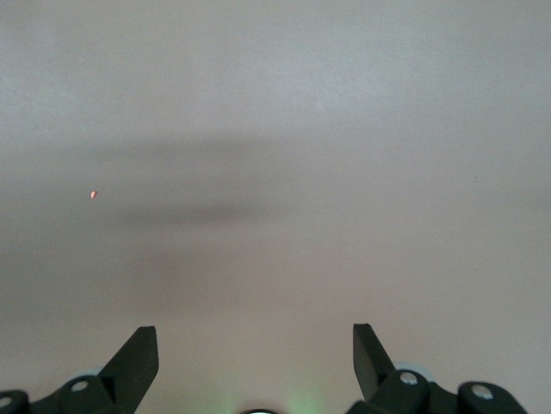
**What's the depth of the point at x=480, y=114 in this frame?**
52.9 cm

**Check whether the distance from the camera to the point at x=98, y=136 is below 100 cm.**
yes

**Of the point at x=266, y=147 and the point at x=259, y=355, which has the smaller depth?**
the point at x=266, y=147

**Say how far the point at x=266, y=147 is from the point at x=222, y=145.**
7.1 cm

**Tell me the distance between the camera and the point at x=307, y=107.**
52.4 cm

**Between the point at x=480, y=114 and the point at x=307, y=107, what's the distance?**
27.8 cm

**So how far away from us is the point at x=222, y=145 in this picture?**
54.0 cm

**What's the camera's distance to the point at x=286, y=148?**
54.3 cm

